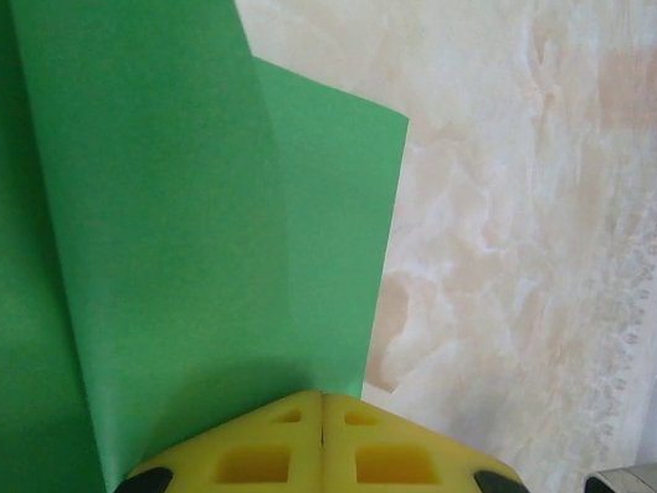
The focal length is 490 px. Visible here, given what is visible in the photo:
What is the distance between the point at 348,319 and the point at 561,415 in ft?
0.675

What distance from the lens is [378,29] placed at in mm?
92

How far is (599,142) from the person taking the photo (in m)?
0.216

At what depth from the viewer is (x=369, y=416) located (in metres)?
0.081

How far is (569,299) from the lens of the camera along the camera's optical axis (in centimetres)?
22.5

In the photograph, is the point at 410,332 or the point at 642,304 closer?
the point at 410,332

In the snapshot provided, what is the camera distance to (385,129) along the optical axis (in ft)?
0.318

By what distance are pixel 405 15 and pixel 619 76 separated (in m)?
0.173

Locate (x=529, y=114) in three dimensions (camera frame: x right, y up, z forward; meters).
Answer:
(0.063, 0.041, 0.153)

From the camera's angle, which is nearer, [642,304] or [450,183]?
[450,183]

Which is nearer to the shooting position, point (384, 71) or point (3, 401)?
point (3, 401)

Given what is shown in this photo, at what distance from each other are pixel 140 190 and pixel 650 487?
14.5cm

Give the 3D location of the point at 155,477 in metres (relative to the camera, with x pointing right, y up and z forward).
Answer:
(-0.022, -0.030, 0.062)

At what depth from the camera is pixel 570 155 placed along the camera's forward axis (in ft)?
0.624

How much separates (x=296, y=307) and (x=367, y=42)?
0.051 m

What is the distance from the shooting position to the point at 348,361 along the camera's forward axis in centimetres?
10.2

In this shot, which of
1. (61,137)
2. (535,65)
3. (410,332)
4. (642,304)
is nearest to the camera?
(61,137)

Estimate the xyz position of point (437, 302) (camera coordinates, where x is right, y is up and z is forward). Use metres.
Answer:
(0.029, -0.015, 0.130)

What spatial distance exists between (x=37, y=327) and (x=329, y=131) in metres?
0.053

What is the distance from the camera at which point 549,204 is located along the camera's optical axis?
0.181 meters

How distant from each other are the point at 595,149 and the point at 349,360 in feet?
0.561

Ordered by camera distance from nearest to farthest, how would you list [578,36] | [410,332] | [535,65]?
[410,332]
[535,65]
[578,36]

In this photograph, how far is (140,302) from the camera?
0.064 metres
